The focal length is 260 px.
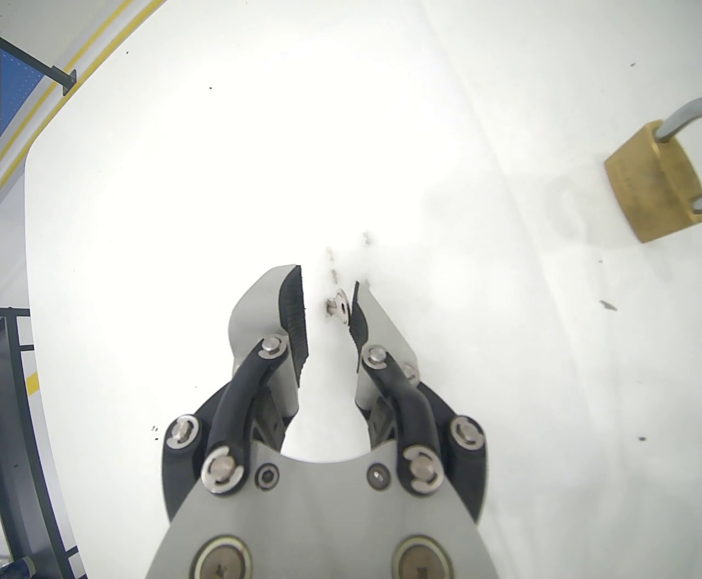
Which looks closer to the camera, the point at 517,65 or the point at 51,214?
the point at 517,65

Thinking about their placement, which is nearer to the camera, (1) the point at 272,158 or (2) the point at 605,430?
(2) the point at 605,430

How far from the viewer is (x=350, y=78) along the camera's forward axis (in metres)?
0.168

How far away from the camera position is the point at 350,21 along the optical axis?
0.172 metres

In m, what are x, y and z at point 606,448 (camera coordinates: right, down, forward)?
(0.128, 0.073, 0.110)

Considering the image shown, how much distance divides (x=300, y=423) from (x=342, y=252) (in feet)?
0.345

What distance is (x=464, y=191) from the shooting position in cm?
13.9

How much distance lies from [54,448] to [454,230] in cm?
41.0

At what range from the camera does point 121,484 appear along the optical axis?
0.664ft

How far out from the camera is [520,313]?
126mm

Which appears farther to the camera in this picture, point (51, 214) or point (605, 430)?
point (51, 214)

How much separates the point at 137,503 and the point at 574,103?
39.8cm

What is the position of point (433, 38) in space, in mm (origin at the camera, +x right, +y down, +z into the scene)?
(63, -158, 153)

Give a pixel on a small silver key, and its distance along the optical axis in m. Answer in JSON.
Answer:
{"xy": [339, 307], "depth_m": 0.153}

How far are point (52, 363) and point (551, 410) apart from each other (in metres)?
0.409

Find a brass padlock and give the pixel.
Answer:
(651, 183)

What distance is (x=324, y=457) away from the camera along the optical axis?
0.487 feet

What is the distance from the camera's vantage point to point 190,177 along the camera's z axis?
205 millimetres

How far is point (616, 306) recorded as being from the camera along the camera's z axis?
114mm
